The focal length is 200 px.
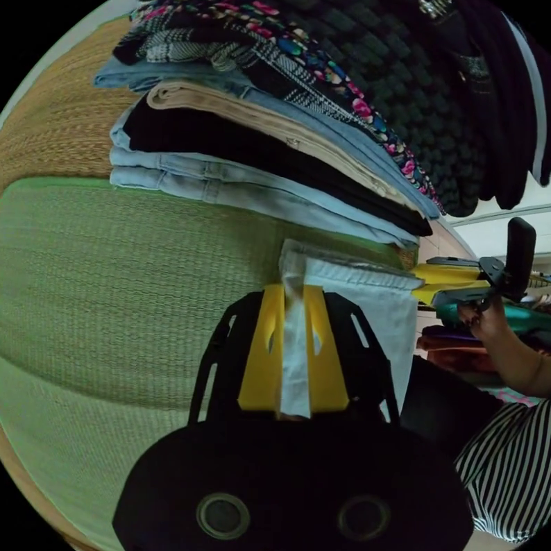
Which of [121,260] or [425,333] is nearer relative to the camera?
[121,260]

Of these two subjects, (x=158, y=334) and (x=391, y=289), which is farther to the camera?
(x=391, y=289)

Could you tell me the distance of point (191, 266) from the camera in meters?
0.199

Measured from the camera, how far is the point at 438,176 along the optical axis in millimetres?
171

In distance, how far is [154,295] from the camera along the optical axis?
183 millimetres

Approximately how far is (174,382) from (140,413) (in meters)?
0.064

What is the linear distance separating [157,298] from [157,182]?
12.3cm

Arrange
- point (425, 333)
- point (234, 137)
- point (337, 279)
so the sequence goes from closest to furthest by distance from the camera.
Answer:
point (234, 137) < point (337, 279) < point (425, 333)

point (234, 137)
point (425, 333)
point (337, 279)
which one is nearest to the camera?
point (234, 137)

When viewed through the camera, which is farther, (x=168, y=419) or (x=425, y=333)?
(x=425, y=333)

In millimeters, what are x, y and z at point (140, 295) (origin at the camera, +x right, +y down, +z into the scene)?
(-141, 17, 178)

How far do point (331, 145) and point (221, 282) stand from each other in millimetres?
178

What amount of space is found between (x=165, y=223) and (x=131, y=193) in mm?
59

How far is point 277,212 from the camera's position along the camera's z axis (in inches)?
9.06

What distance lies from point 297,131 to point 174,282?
0.616ft

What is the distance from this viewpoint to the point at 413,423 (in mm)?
276

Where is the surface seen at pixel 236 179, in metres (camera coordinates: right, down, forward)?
(-0.044, -0.105, 0.201)

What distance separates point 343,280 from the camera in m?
0.243

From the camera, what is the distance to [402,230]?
0.270 meters

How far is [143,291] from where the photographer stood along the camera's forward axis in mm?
179

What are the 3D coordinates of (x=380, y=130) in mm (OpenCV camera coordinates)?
(82, -123, 121)

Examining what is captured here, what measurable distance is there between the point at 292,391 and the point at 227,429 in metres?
0.192

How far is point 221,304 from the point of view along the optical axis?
0.675 ft
